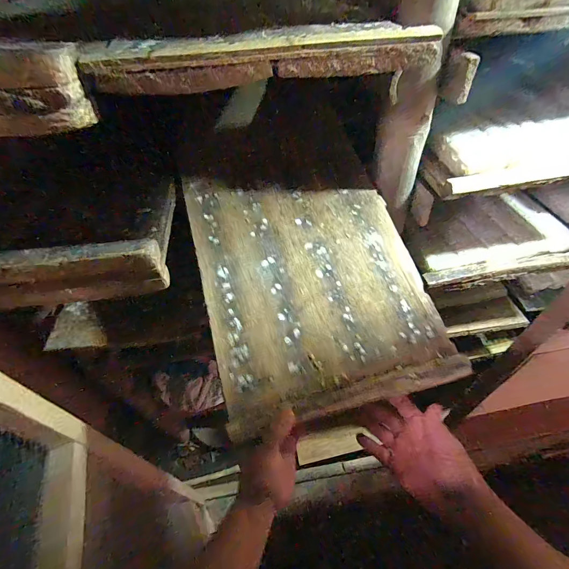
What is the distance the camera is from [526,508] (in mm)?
1380

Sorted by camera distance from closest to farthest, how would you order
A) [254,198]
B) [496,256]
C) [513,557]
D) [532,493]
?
[513,557] → [254,198] → [496,256] → [532,493]

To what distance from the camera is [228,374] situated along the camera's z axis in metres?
0.402

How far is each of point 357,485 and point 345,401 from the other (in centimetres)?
12.3

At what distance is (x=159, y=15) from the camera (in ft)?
2.380

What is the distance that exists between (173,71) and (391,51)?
0.199 m

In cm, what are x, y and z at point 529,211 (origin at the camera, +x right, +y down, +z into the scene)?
(53.5, -15.9, 67.9)

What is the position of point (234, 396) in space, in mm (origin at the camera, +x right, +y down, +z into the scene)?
(-62, 140, 390)

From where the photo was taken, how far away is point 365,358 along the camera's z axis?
1.361 feet

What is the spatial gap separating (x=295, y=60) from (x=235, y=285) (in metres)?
0.282

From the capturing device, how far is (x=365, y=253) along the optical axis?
0.482 meters

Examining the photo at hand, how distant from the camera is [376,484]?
408 mm

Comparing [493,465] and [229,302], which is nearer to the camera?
[229,302]

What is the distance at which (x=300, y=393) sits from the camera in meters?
0.392

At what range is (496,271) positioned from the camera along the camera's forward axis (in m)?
0.620

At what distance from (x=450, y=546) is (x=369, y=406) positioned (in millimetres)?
168

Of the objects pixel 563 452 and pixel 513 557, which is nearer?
pixel 513 557

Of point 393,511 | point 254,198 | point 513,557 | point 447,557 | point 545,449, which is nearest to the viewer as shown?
point 513,557

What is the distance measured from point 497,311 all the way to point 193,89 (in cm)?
84.0

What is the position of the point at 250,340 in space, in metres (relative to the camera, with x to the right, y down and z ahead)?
(-0.046, 0.076, 0.423)

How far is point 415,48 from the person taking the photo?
11.33 inches

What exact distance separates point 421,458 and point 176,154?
59.5 cm
